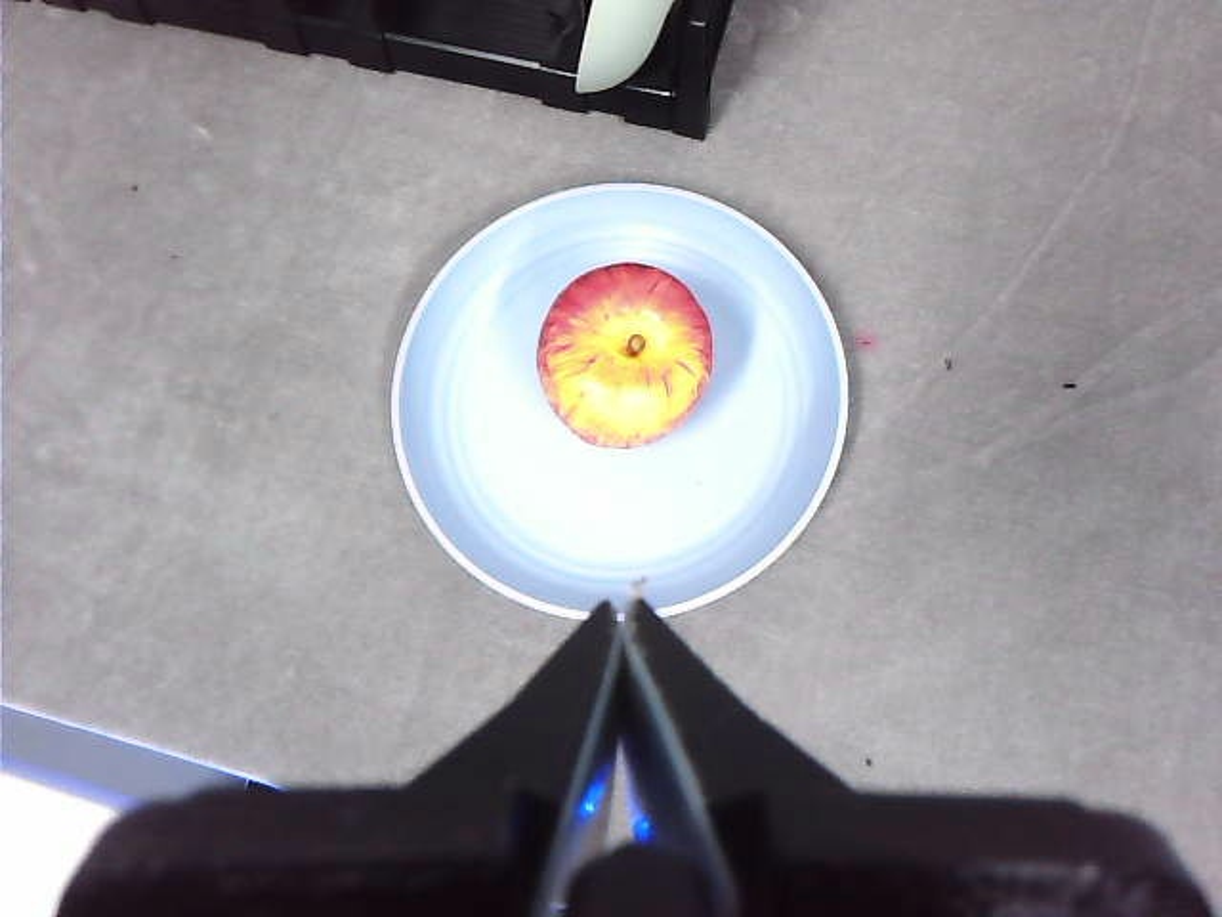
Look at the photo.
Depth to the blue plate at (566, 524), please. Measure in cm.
38.8 cm
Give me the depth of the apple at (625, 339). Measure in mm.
336 mm
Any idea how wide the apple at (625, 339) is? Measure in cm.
7.2 cm
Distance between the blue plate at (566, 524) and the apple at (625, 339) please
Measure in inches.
3.8 in
